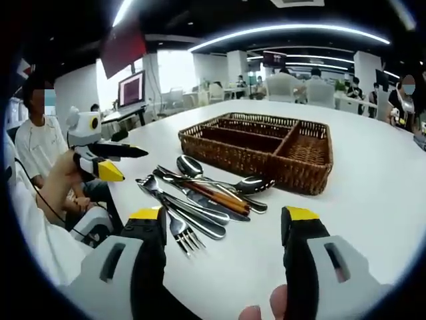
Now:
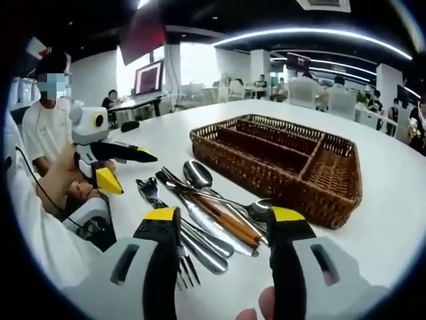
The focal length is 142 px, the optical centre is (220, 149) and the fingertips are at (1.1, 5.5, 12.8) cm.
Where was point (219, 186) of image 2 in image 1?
[209, 172]
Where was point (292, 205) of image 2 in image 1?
[273, 179]
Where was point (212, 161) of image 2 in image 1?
[200, 155]
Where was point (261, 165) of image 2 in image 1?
[241, 149]
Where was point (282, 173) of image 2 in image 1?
[259, 152]
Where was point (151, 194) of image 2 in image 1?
[151, 186]
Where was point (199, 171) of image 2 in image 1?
[190, 163]
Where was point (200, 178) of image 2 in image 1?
[192, 168]
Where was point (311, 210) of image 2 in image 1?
[290, 181]
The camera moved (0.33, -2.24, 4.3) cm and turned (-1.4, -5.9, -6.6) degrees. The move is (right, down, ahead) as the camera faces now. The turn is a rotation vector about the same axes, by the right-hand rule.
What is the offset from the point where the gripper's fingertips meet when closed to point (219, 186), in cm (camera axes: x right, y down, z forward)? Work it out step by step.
Match in image 1: (209, 172)
Lens distortion: small
Corrected for the turn = (209, 172) rotated by (1.4, 5.9, 6.6) degrees = (221, 168)
Disparity in y = 168 - 186 = -18 px
Pixels from centre = 168 - 149 = 19 px
Depth = (focal length * move down - pixels from centre * move ahead) / disparity = (142 * (-2.24) - 19 * 4.3) / (-18) = (-318.08 - 81.7) / (-18) = -399.78 / (-18) = 22.2 cm
Right of the camera = (x - centre x) * depth / focal length = (219 - 220) * 22.2 / 142 = -0.2 cm
Down from the camera = (y - centre y) * depth / focal length = (186 - 149) * 22.2 / 142 = 5.8 cm
From the fingertips = (right, down, depth) - fingertips = (-0.2, 5.8, 22.2) - (1.1, 5.5, 12.8) = (-1.3, 0.3, 9.4) cm
Is that point where the fingertips would close? no
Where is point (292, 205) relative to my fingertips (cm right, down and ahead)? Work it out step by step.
Match in image 1: (273, 179)
Lens distortion: too large to triangulate
Estimated depth ≈ 16.0 cm
Right of the camera ≈ 9.5 cm
Down from the camera ≈ 7.3 cm
From the fingertips = (right, down, depth) - fingertips = (9.5, 7.3, 16.0) - (1.1, 5.5, 12.8) = (8.4, 1.8, 3.2) cm
Is that point where the fingertips would close? no
